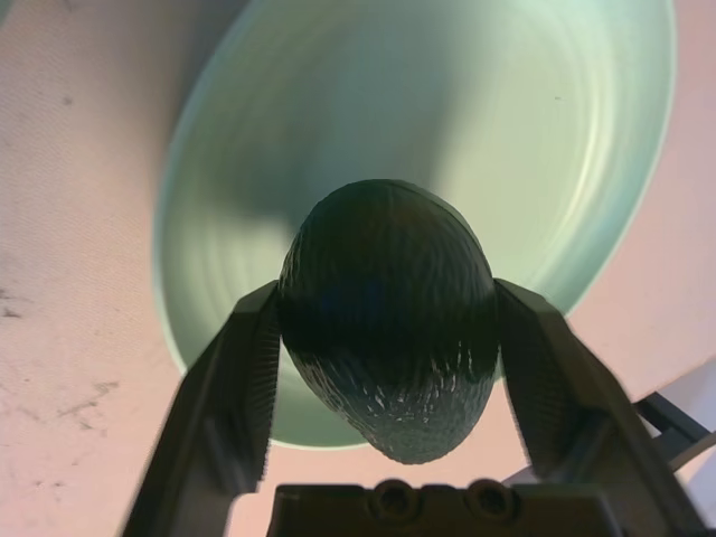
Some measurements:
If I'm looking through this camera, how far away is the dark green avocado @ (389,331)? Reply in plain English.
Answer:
About 3.8 inches.
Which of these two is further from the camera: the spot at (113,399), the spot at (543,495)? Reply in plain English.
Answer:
The spot at (113,399) is more distant.
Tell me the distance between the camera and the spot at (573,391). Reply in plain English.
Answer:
The depth is 3.1 inches.
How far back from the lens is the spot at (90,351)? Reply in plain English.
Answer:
It's 5.9 inches away.
